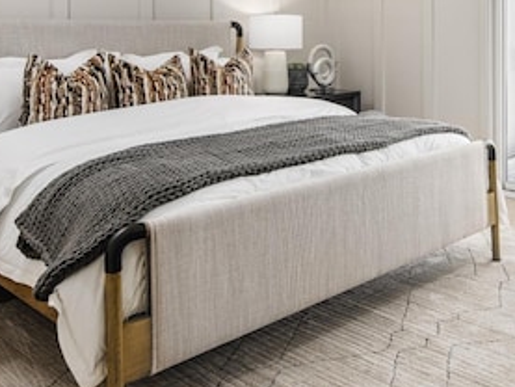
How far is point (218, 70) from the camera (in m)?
4.27
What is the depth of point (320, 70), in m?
5.55
